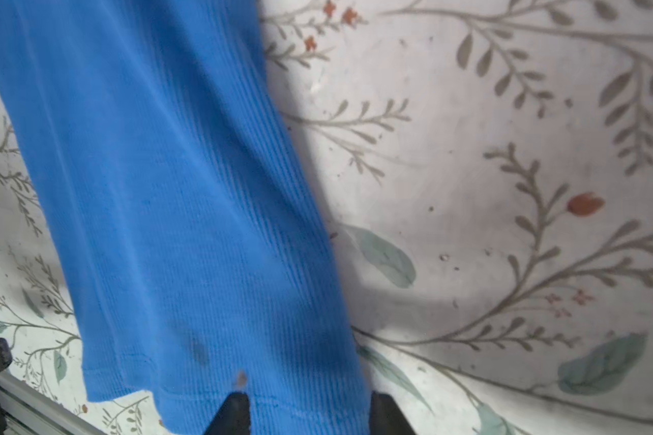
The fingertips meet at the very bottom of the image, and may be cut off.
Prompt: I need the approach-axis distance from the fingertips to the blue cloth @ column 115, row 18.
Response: about 61 mm

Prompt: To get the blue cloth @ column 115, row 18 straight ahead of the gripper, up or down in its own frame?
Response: up

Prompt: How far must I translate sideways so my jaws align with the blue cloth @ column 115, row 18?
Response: 60 mm left

